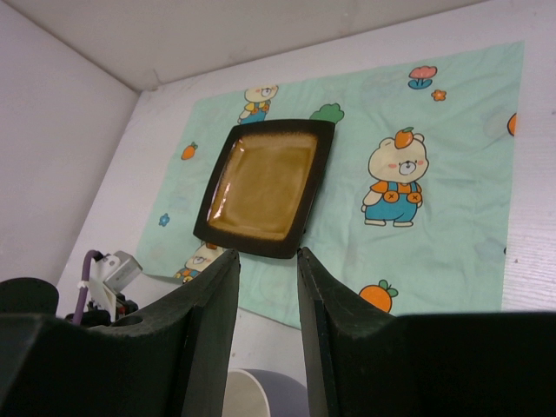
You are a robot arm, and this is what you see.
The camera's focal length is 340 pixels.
- What about the dark square plate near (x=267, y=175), within 0.8 meters of the jaw tips?
A) Yes B) No
- A
